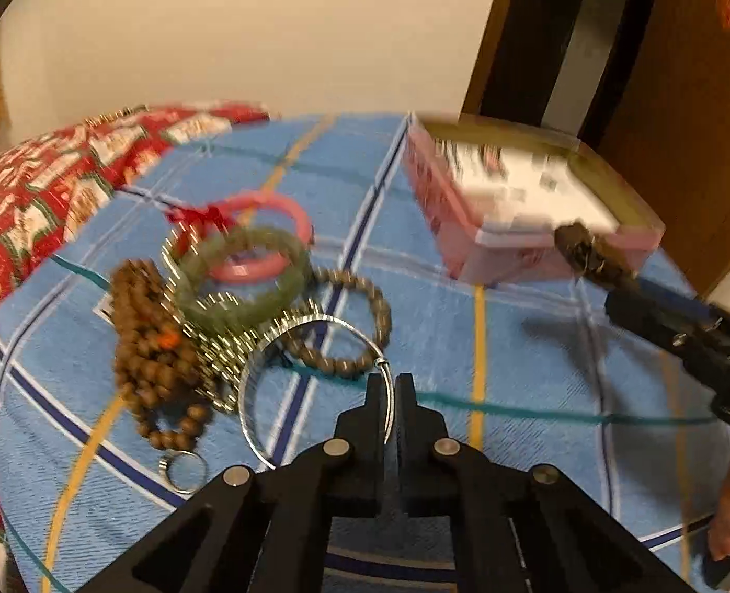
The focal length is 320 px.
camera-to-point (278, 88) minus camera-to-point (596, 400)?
About 96.2 cm.
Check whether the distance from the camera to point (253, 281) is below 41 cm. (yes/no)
Yes.
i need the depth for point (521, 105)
About 228.2 cm.
